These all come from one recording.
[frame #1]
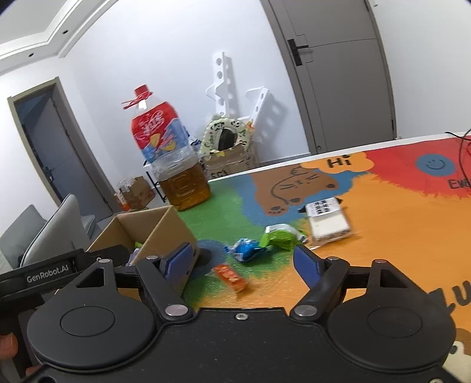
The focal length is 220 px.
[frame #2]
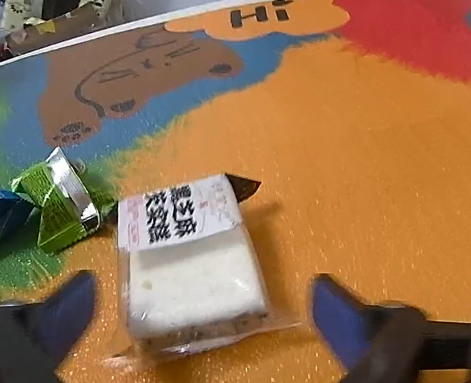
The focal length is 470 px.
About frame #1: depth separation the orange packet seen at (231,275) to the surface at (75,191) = 6.9ft
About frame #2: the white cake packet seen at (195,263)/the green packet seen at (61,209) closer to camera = the white cake packet
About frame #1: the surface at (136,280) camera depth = 0.3ft
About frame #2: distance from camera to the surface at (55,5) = 4.8ft
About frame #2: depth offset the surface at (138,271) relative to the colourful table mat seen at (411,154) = -0.3ft
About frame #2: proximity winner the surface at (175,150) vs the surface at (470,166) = the surface at (470,166)
